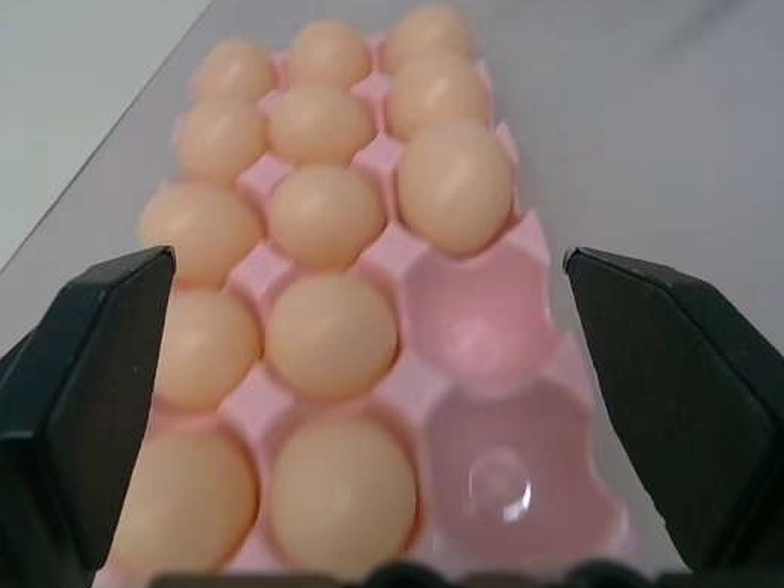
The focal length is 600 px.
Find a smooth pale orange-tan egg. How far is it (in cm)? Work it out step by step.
Pixel: (341, 481)
Endpoints: (270, 498), (416, 498)
Apparent span = 416 − 270 = 146 px
Physical span ≈ 3.5 cm
Depth = focal length × physical span ÷ apparent span = 600 × 3.5 ÷ 146 = 14.4 cm
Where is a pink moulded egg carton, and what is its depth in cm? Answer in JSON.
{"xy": [493, 438], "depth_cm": 16.2}
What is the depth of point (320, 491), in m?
0.136
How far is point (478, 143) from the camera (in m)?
0.193
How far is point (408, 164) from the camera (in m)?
0.197
